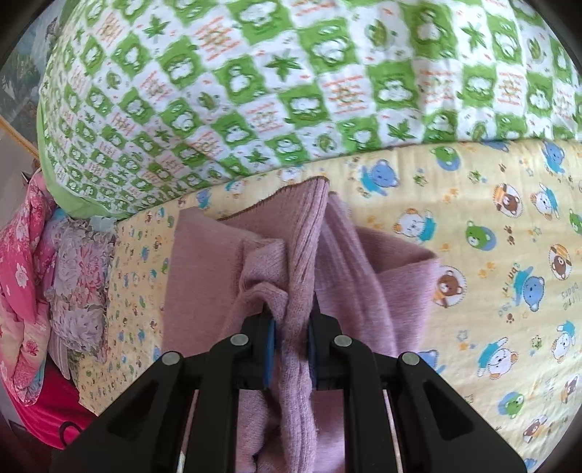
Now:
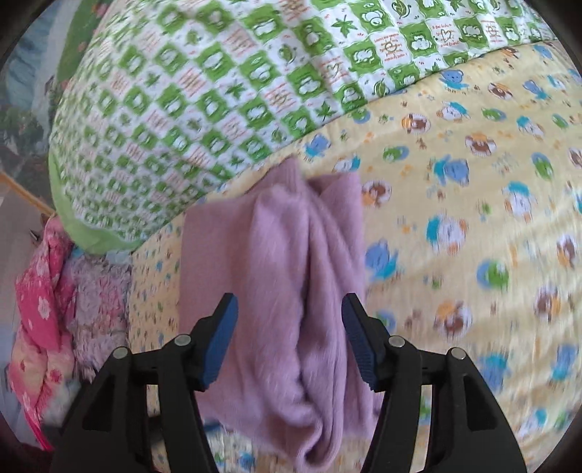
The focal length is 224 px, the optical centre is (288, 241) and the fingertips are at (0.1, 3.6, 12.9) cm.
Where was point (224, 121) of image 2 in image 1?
[254, 105]
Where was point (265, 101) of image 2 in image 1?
[324, 92]
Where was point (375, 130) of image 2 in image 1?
[462, 188]
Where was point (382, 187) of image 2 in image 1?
[455, 282]
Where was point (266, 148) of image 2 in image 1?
[303, 152]
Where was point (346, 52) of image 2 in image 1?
[465, 72]
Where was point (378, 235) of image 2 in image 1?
[431, 343]
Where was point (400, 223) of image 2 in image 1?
[460, 338]
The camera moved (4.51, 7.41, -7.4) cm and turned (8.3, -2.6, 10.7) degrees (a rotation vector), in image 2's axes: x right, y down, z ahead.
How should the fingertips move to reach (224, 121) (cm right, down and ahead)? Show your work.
Match in image 1: (254, 105)
Lens distortion: too large to triangulate
Estimated depth ≈ 26.9 cm
Right of the camera ≈ -8.8 cm
Down from the camera ≈ -16.5 cm
Offset = (right, down, depth) − fingertips = (-8.8, -16.5, 26.9) − (0.1, 3.6, 12.9) = (-8.9, -20.1, 14.0) cm
Between the fingers? no
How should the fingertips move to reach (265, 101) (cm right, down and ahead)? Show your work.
Match in image 1: (324, 92)
Lens distortion: too large to triangulate
Estimated depth ≈ 24.5 cm
Right of the camera ≈ -2.9 cm
Down from the camera ≈ -17.8 cm
Offset = (right, down, depth) − fingertips = (-2.9, -17.8, 24.5) − (0.1, 3.6, 12.9) = (-3.0, -21.4, 11.6) cm
Between the fingers? no
